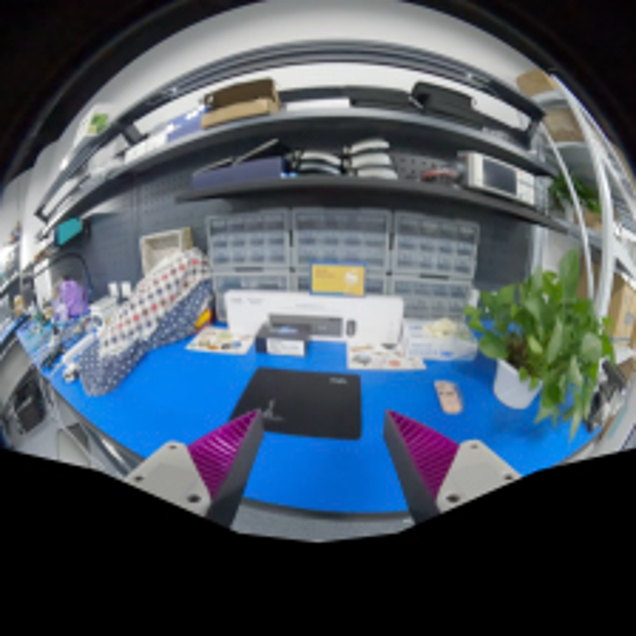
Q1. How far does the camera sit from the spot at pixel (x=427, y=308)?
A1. 73.8 centimeters

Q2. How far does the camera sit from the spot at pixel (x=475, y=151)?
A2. 59.8 centimeters

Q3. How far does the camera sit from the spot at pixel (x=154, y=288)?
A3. 68.0 centimeters

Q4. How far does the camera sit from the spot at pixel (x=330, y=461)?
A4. 36.7 centimeters

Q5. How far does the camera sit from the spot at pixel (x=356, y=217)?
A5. 65.6 centimeters

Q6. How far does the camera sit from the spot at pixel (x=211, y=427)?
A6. 42.8 centimeters

